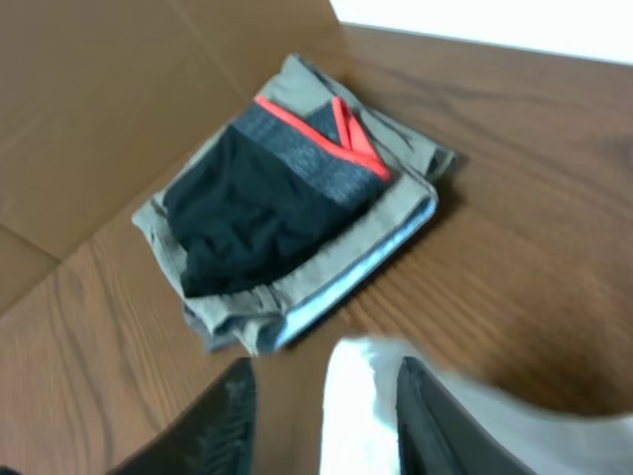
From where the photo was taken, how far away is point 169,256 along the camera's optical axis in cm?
42.8

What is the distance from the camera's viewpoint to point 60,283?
2.064 feet

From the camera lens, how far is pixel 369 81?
56.1cm

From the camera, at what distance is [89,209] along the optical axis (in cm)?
66.9

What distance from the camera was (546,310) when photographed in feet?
0.94

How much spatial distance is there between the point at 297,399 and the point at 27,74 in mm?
535

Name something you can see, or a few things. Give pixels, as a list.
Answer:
- white T-shirt (358,395)

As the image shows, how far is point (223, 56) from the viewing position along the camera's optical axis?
67.2 cm

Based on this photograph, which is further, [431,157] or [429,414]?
[431,157]

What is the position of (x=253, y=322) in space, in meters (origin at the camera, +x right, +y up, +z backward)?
(-0.050, -0.068, -0.342)

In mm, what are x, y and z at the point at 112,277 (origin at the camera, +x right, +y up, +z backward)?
(-269, -53, -571)

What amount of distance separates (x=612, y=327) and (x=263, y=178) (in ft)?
0.98

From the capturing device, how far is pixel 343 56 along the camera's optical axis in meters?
0.63

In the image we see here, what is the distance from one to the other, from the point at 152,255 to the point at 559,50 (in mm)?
529

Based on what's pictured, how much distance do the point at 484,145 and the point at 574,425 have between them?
0.25 metres

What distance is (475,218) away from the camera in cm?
35.9

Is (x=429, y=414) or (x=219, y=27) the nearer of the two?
(x=429, y=414)

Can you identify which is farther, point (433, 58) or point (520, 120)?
point (433, 58)
